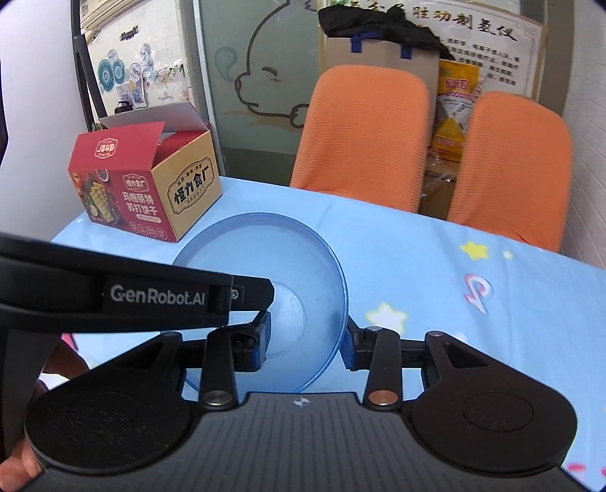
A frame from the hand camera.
Question: Distance from the spot at (x=313, y=102) to the spot at (x=273, y=162) (millimeters)?
Answer: about 854 mm

Question: How far off is the spot at (x=314, y=61) from whoever took this picture (millimeters)?
Answer: about 1104 mm

Question: Tell me the distance between the spot at (x=238, y=194) and the spot at (x=314, y=61). Use millimeters.
Answer: about 1040 mm

Question: The spot at (x=238, y=194) is how far from the camera (millimeters)?
Answer: about 423 mm

